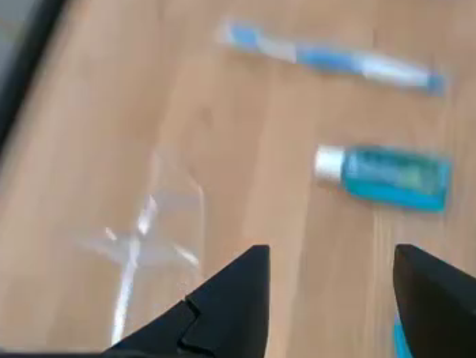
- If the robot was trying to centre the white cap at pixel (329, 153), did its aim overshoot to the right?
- No.
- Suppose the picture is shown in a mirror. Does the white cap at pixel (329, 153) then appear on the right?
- No.
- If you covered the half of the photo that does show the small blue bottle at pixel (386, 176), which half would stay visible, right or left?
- Left.
